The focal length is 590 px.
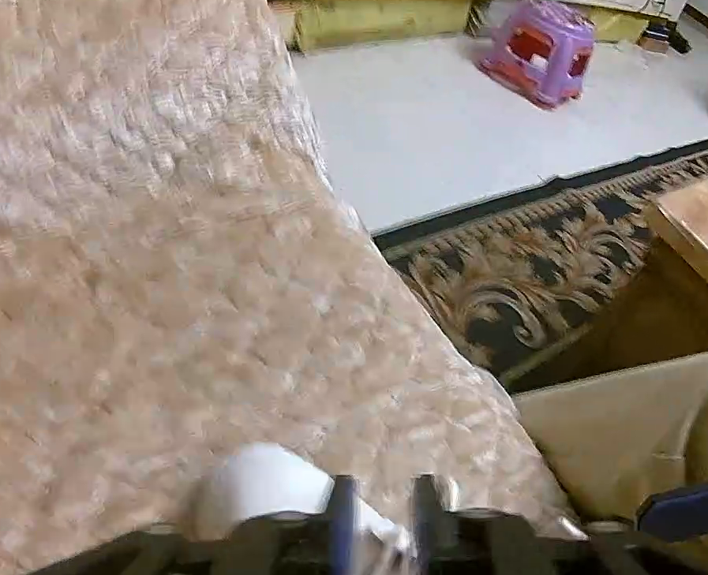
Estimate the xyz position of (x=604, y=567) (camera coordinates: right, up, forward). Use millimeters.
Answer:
(36, -40, 72)

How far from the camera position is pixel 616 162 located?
5.199ft

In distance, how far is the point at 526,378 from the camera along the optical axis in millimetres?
970

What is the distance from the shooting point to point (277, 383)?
42.7cm

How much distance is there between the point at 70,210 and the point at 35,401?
0.200 m

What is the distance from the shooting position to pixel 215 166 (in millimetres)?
563

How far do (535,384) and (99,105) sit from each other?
799 mm

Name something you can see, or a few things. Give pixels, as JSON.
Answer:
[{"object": "blurred white lace", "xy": [391, 569]}]

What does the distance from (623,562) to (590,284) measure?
1.202 m

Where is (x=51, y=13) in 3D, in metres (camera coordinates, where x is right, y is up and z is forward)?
(-0.294, 0.273, 0.470)

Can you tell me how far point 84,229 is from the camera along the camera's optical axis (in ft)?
1.628

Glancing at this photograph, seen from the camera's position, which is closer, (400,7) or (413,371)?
(413,371)

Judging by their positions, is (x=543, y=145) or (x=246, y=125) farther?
(x=543, y=145)

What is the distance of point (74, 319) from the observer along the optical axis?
0.431 metres

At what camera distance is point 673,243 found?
585mm

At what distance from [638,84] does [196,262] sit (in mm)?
2274

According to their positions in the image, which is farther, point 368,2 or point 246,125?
point 368,2

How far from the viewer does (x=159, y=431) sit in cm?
38.3
